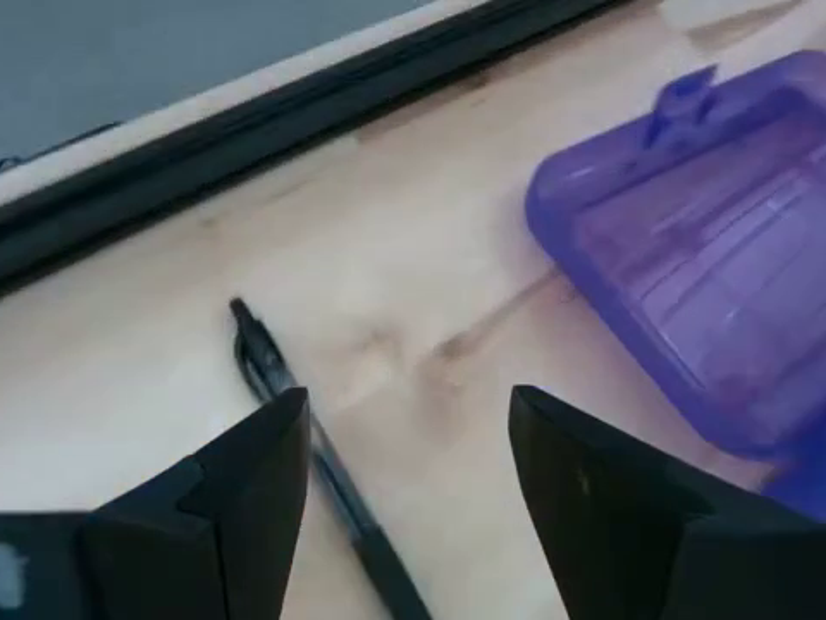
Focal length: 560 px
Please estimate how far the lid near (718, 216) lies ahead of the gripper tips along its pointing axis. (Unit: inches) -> 6.3 inches ahead.
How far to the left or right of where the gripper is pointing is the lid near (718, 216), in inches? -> Roughly 6.0 inches to the right.
